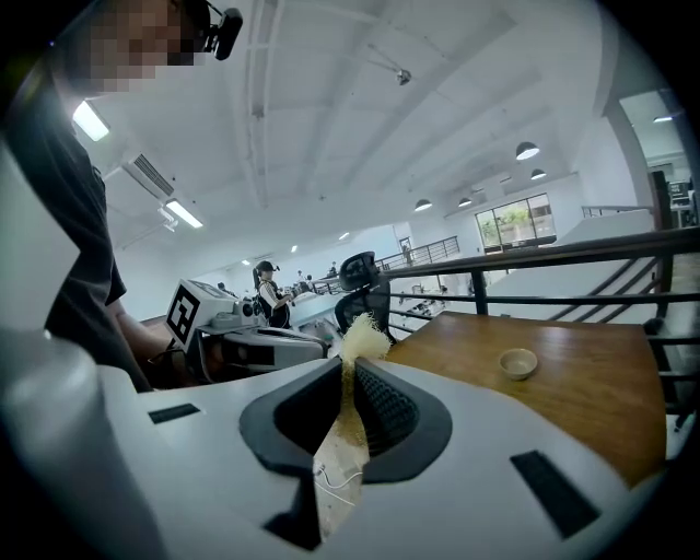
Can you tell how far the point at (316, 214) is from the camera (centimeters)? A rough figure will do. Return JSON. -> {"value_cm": 468}
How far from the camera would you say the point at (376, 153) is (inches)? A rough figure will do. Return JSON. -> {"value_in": 140}
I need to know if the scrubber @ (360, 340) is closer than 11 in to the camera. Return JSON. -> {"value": true}
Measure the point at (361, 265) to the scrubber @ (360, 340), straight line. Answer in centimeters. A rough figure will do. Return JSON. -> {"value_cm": 86}
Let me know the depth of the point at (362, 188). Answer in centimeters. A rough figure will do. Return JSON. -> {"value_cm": 496}
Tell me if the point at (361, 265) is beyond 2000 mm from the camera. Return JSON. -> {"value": false}
